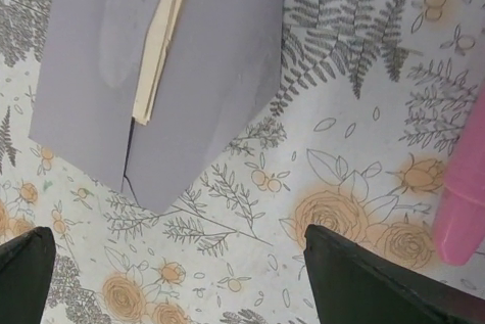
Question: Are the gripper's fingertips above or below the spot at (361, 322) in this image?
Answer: above

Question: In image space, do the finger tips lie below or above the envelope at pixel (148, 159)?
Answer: below

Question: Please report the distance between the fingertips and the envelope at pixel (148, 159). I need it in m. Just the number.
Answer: 0.154

